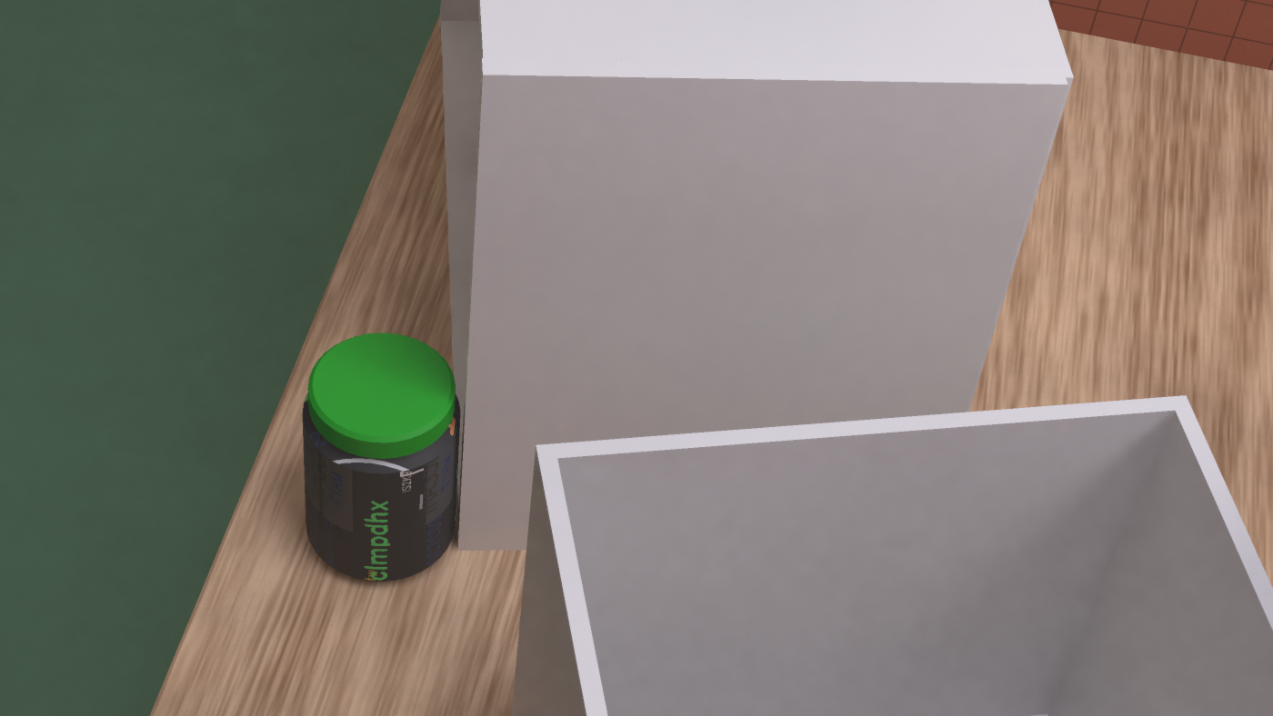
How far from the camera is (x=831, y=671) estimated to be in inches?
37.69

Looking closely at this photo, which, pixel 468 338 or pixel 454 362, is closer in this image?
pixel 468 338

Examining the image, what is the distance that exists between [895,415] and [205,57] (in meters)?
1.43

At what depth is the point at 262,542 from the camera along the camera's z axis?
1.05m

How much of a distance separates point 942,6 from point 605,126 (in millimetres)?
149

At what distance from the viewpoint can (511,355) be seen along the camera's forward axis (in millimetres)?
952

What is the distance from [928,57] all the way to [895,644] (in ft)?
0.85

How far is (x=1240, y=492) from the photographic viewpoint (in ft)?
3.69

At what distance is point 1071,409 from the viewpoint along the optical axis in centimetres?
85.3

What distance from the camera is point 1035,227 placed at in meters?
1.25

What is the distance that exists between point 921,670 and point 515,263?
0.26 m

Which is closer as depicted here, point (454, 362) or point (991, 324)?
point (991, 324)

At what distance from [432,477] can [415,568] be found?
6.3 centimetres

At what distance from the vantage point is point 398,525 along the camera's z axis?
1.00 m

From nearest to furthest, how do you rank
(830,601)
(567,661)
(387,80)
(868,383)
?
(567,661), (830,601), (868,383), (387,80)

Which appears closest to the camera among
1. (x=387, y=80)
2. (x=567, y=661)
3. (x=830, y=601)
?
(x=567, y=661)

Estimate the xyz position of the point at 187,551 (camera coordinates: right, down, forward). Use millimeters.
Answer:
(-380, 164, 1848)

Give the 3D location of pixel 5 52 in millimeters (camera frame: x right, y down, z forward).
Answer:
(-650, -315, 2251)

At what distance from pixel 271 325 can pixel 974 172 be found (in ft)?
4.05

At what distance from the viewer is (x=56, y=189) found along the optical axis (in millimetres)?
2124

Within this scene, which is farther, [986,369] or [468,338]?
[986,369]

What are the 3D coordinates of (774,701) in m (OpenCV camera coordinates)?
(0.061, 0.152, 0.967)

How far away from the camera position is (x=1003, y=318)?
1193 mm
